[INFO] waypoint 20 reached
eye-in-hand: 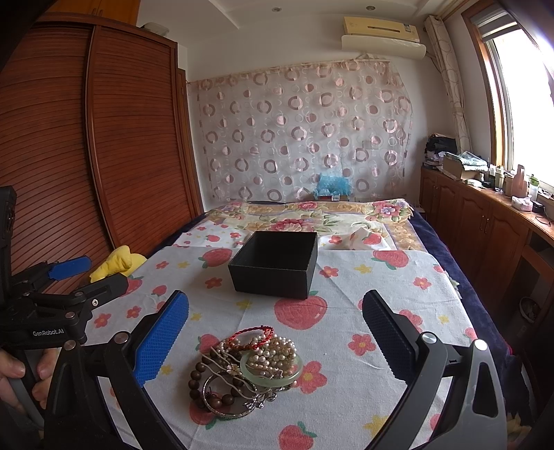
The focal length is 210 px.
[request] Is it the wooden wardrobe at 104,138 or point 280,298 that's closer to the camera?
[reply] point 280,298
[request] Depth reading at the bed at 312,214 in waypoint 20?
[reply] approximately 1.380 metres
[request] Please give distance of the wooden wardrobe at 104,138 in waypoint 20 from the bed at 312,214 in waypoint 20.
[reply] approximately 1.292 metres
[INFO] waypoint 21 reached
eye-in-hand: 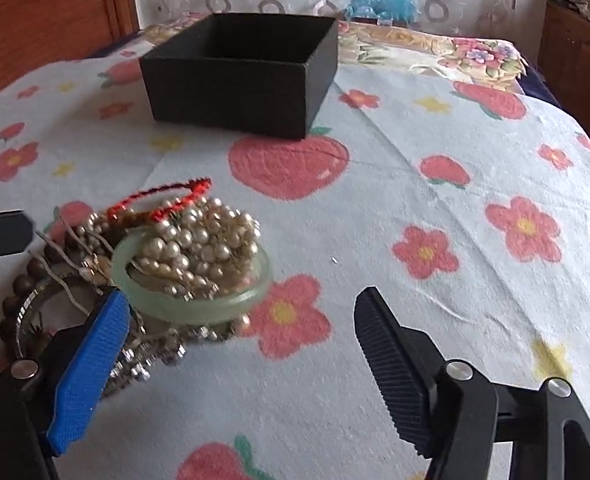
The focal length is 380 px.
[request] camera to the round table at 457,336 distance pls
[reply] approximately 0.156 metres
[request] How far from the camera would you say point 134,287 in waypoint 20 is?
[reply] approximately 0.385 metres
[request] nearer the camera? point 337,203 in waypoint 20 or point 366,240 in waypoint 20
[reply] point 366,240 in waypoint 20
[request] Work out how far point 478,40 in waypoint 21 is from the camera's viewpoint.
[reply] approximately 1.145 metres
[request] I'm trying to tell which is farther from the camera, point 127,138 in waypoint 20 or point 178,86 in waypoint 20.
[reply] point 178,86 in waypoint 20
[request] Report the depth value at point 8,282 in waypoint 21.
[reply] approximately 0.166 metres
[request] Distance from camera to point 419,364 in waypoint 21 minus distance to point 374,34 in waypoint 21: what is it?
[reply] approximately -1.117 metres
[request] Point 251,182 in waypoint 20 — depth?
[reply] approximately 2.274 metres
